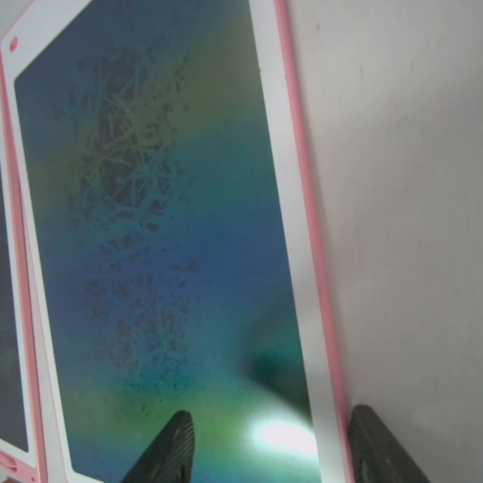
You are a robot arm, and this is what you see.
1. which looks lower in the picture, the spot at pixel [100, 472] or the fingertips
The spot at pixel [100, 472].
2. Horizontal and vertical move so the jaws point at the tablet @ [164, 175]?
Left by 3.5 centimetres, up by 6.4 centimetres.
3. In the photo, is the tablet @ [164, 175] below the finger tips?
No.
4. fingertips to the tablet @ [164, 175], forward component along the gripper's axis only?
Approximately 6.2 centimetres.
